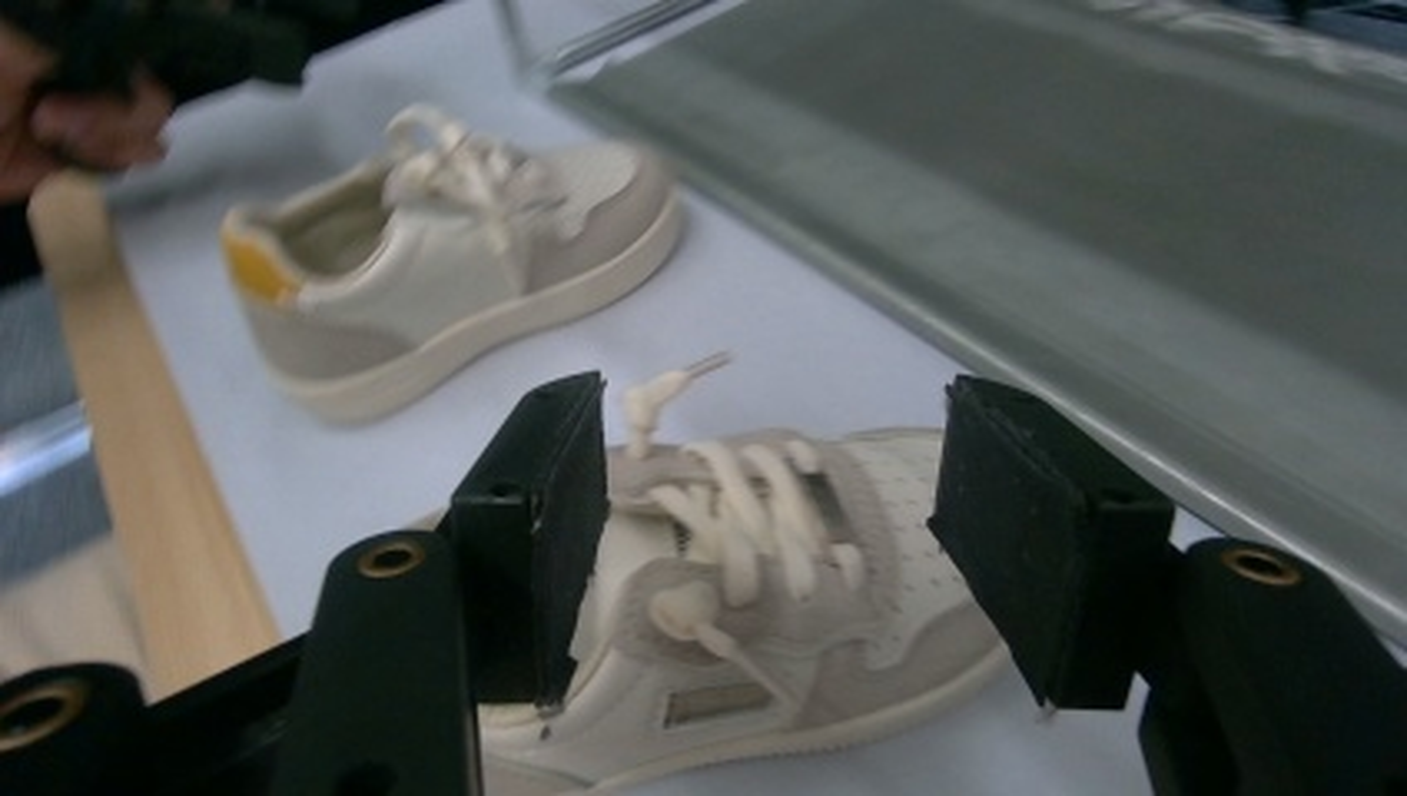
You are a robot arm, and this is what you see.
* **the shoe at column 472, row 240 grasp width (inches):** 3
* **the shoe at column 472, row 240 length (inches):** 6
